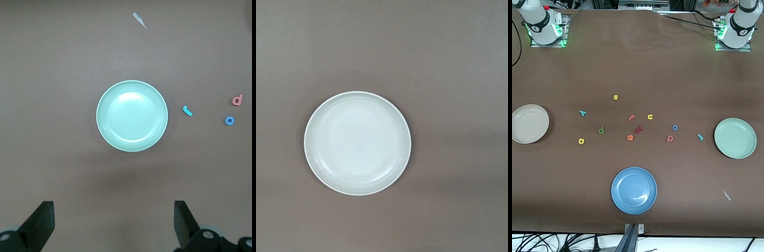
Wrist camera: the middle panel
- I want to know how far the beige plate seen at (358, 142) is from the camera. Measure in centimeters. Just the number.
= 52
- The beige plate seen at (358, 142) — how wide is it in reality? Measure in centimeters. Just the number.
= 20
